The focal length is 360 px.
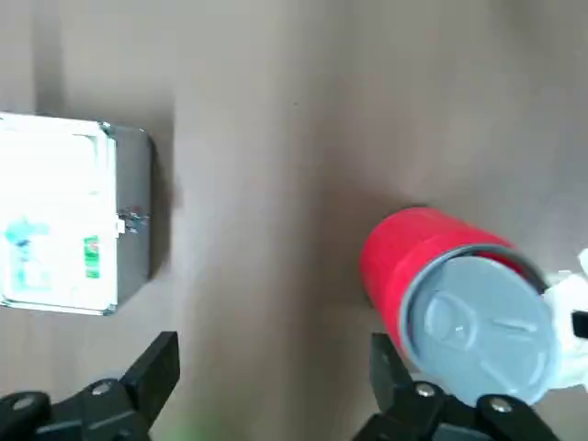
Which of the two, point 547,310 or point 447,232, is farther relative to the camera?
point 447,232

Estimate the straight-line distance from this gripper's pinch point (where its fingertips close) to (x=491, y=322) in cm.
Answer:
28.3

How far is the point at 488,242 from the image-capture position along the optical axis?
37.5 cm

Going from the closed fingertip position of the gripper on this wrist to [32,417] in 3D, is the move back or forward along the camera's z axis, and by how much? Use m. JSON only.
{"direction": "back", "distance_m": 0.065}

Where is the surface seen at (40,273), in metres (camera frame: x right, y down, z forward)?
(-0.354, 0.066, 0.491)

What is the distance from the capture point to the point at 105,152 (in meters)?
0.45

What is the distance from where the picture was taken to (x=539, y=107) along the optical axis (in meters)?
0.54

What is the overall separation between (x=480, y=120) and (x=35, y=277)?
688 mm

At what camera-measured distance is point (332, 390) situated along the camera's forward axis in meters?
0.63

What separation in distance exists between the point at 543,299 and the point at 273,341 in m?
0.41

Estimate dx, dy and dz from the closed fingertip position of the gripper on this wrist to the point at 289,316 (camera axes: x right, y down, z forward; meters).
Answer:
(-0.001, 0.103, 0.447)

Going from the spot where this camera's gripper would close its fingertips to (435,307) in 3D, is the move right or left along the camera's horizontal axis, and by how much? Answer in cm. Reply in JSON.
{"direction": "right", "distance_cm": 15.6}

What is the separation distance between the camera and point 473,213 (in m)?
0.57

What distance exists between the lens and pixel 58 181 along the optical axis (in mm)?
453

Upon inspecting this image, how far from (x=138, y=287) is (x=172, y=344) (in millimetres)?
455

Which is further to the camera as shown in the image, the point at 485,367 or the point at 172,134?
the point at 172,134

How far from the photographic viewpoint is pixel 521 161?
55.2 centimetres

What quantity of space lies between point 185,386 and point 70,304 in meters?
0.26

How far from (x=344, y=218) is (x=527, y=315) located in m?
0.29

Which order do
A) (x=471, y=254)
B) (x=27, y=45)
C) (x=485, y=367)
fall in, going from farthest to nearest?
(x=27, y=45) > (x=471, y=254) > (x=485, y=367)

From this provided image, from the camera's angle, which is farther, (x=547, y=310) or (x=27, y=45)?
(x=27, y=45)

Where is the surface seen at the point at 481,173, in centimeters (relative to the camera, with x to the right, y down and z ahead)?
(29.2, -8.2, 55.6)

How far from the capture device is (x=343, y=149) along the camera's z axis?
1.808 feet

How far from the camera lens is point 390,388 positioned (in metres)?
0.11

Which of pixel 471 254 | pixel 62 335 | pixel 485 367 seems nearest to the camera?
pixel 485 367

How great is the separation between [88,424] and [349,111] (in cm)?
52.5

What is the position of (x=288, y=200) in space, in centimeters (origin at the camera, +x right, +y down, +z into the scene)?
(-1.1, -3.9, 56.6)
